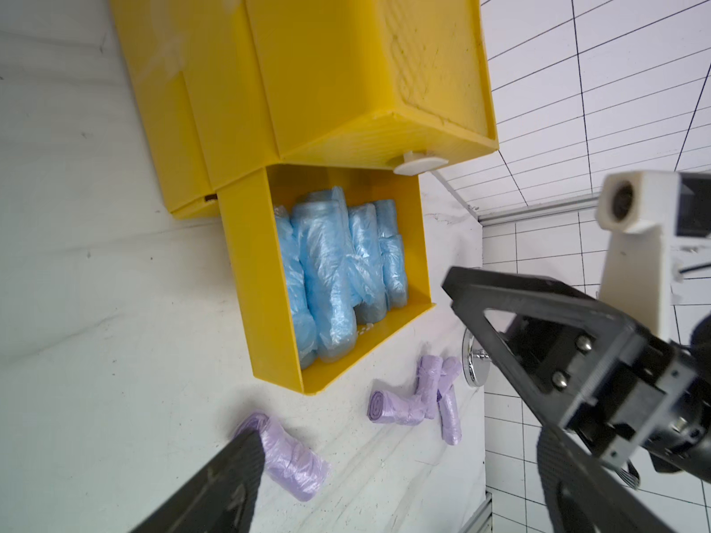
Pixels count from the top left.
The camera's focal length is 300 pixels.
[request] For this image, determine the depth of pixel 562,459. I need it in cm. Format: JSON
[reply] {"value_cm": 7.3}
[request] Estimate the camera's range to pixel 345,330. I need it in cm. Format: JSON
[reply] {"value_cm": 22.8}
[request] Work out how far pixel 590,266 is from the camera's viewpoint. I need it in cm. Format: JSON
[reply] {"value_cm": 68.8}
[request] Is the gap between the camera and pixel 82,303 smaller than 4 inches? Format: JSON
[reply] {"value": false}
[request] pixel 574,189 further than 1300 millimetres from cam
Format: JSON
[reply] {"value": false}
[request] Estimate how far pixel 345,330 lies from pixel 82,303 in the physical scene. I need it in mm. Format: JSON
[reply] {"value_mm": 176}
